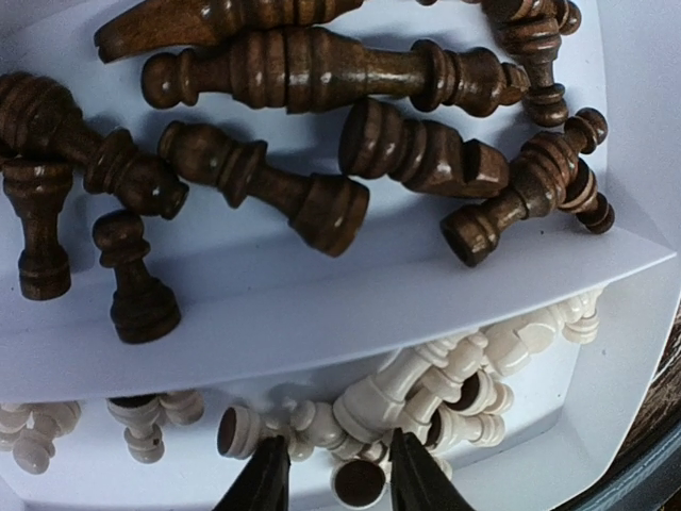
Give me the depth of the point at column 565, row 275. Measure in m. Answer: 0.075 m.
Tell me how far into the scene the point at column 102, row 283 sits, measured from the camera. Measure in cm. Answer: 7.8 cm.
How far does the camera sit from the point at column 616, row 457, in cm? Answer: 18.4 cm.
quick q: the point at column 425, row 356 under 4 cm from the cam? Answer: No.
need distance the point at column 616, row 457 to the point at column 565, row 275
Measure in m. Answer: 0.239 m.
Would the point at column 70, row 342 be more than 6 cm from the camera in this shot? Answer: Yes.
